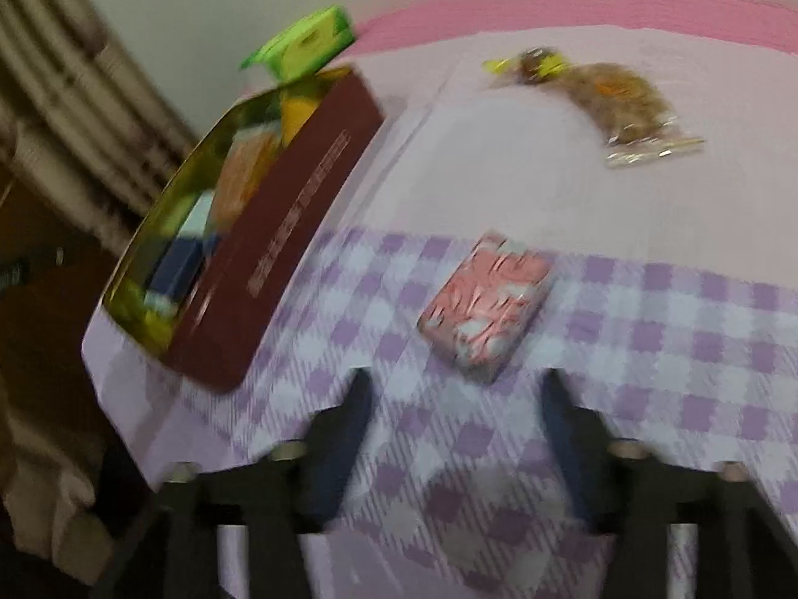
0.7 inches of clearance, enough for the pink heart-patterned packet? Answer: no
Along whichever side is longest, how long is the pink heart-patterned packet, in inches? Number only. Answer: 2.0
